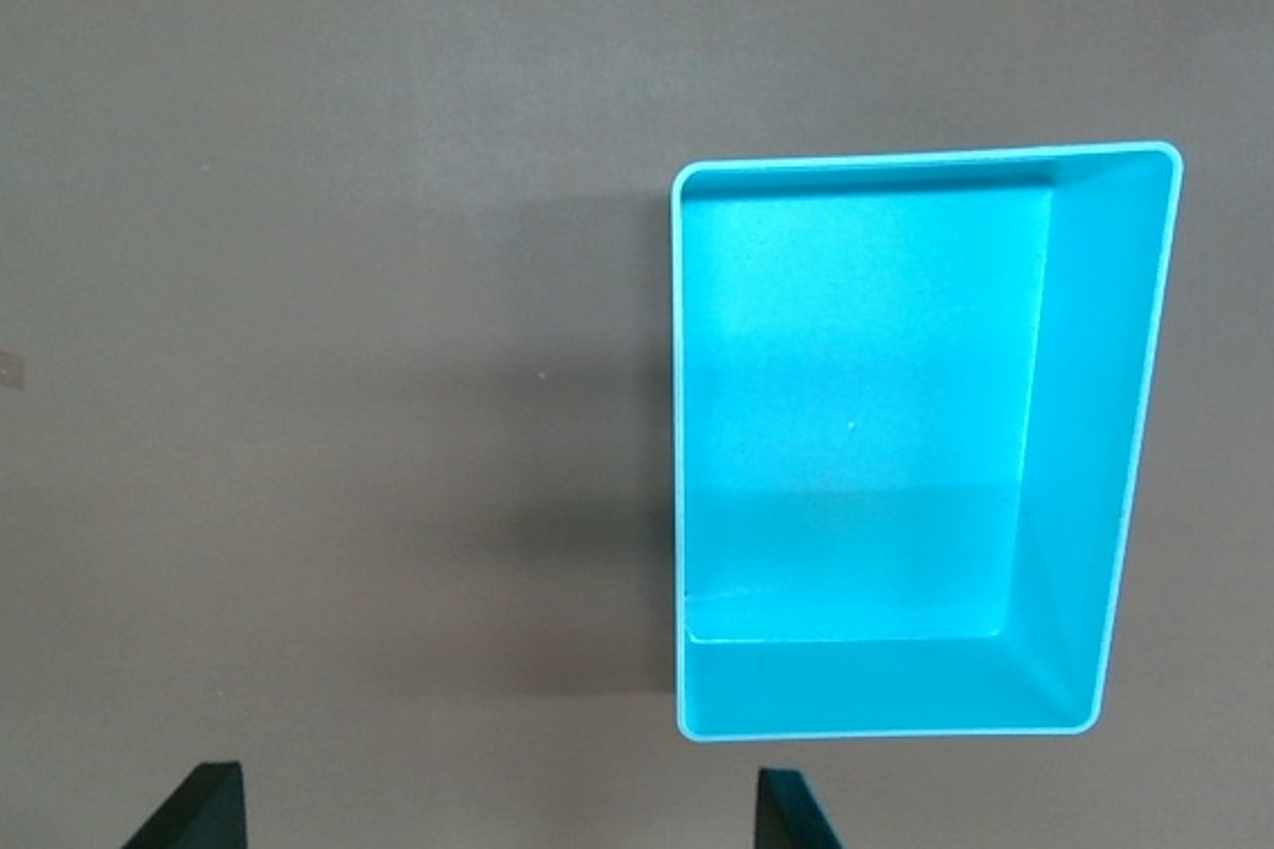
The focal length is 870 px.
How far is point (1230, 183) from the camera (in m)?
0.503
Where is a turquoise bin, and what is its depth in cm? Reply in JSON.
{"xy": [917, 334], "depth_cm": 53.4}
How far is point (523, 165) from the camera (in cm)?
51.7
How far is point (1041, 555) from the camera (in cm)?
53.7
